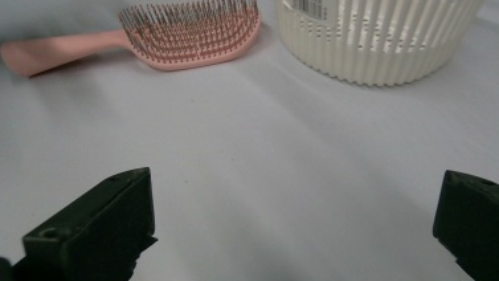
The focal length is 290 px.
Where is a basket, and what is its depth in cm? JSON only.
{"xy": [380, 36], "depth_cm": 17.8}
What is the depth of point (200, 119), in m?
0.21
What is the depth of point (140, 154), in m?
0.20
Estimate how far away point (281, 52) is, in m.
0.25
